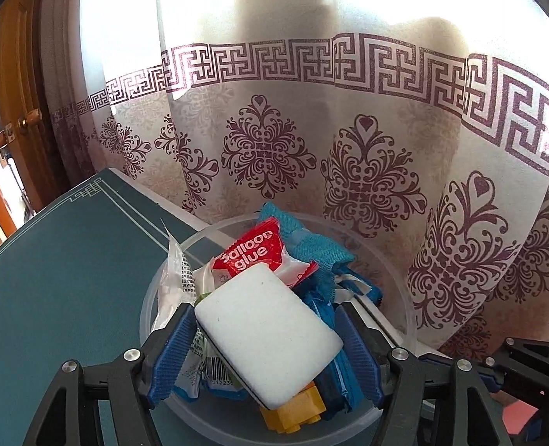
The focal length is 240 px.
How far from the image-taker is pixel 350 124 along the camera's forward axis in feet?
0.60

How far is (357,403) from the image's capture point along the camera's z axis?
0.11 m

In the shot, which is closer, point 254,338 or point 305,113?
point 254,338

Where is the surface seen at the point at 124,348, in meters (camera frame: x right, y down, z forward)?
(-0.137, 0.112, 0.165)

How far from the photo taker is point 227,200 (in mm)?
305

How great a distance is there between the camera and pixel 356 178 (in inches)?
8.29

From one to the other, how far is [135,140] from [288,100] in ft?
0.95

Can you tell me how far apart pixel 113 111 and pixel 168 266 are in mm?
361

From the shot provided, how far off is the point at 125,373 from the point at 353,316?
94mm

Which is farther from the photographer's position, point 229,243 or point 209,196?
point 209,196

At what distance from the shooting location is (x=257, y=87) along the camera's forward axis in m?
0.25

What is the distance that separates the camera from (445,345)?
165 mm

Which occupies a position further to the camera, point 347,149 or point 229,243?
point 229,243

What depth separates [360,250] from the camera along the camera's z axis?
0.772 ft

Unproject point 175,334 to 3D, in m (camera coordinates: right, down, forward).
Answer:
(-0.040, 0.044, 0.083)

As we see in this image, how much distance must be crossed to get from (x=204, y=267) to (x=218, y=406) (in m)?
0.11

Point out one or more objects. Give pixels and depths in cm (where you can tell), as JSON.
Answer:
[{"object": "white sponge", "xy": [266, 335], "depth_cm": 9.2}, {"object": "yellow brick", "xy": [297, 408], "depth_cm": 11.0}, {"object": "clear tub", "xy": [408, 303]}, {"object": "tabletop", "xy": [56, 280]}, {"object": "teal cloth", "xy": [316, 249], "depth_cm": 18.2}, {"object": "balloon glue packet", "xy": [254, 257]}]

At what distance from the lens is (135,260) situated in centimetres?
24.9
